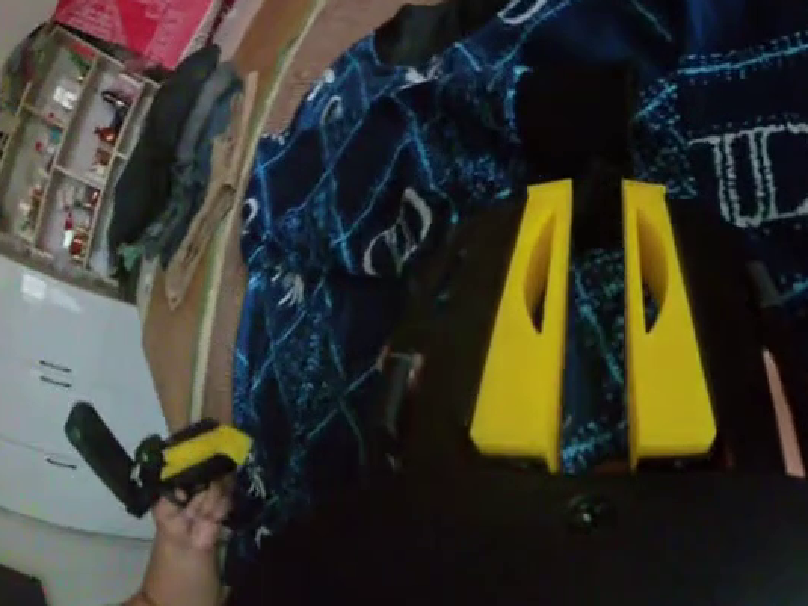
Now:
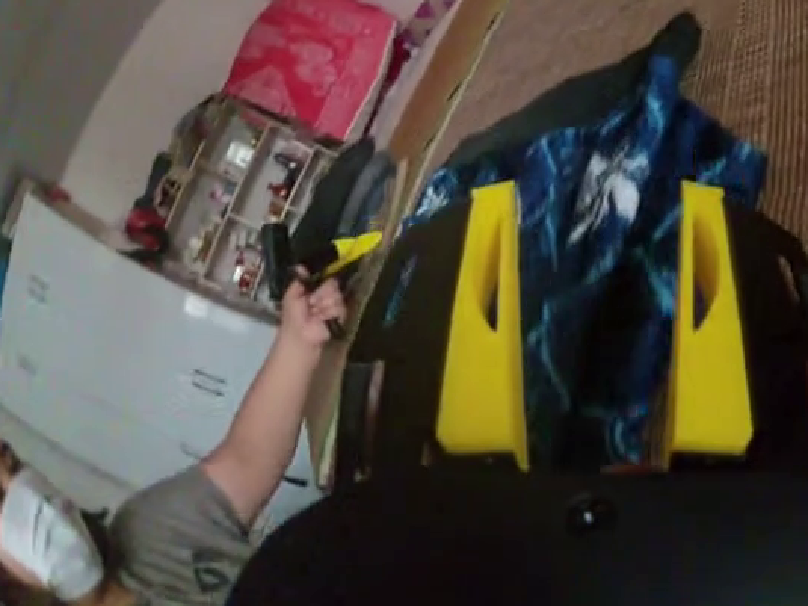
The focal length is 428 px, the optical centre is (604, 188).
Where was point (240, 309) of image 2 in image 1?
[76, 281]
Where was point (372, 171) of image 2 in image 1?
[215, 87]
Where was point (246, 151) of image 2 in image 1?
[74, 90]
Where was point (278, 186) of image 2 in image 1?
[105, 130]
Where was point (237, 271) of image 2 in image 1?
[68, 235]
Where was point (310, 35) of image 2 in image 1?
out of view
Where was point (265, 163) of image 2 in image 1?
[91, 103]
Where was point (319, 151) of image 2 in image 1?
[148, 86]
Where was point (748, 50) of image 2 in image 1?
out of view
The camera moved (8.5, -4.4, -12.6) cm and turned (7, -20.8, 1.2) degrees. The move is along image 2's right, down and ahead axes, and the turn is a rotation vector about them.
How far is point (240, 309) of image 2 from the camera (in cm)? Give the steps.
In image 1: (76, 281)
Lens distortion: too large to triangulate
Estimated depth ≈ 235.1 cm
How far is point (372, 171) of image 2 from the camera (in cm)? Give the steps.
In image 1: (215, 87)
Lens distortion: too large to triangulate
Estimated depth ≈ 102.7 cm
